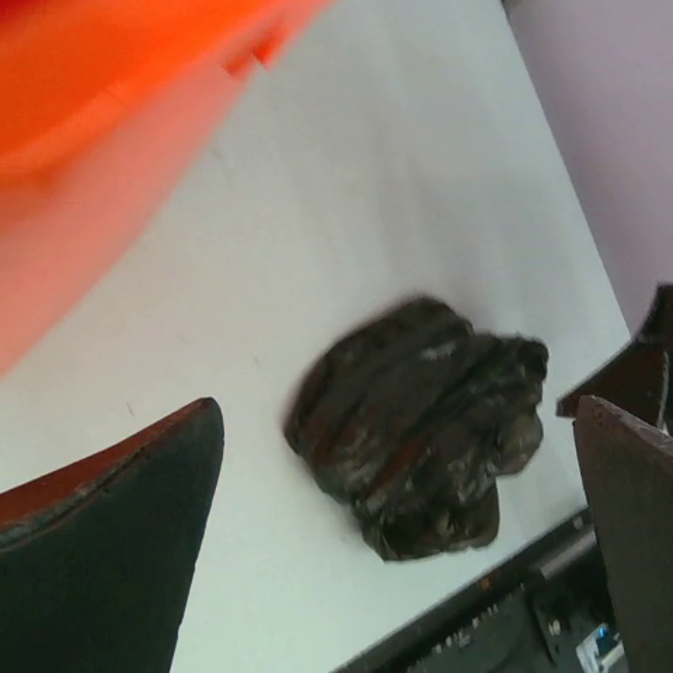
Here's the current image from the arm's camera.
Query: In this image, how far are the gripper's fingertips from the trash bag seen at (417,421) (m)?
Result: 0.350
